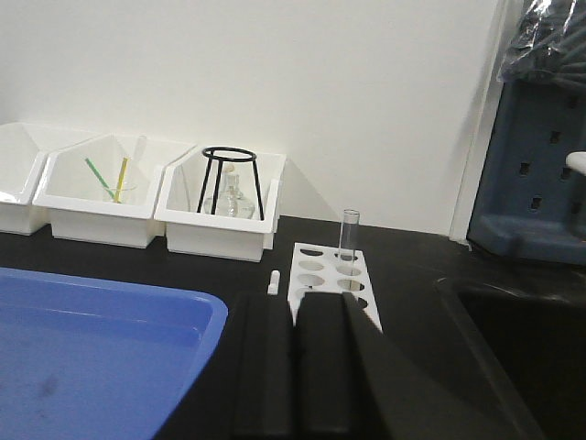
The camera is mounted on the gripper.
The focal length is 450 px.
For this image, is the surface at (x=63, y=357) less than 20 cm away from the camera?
No.
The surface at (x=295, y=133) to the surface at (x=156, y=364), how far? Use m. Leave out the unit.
0.485
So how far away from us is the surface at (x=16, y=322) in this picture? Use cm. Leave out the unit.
43.7
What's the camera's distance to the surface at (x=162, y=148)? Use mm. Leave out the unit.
792
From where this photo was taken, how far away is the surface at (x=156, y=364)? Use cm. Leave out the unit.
40.2
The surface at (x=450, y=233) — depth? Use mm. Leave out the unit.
817
